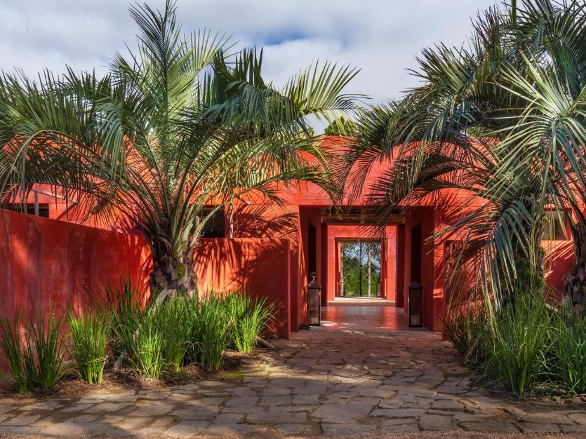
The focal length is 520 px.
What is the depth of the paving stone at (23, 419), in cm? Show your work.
Edge pixels: (0, 424), (40, 413)
Real size ≈ 31.2 cm
Size in the image = √((40 - 0)² + (424 - 413)²) = 41 px
Distance = focal length × real size / size in the image = 520 × 31.2 / 41 = 395.7 cm
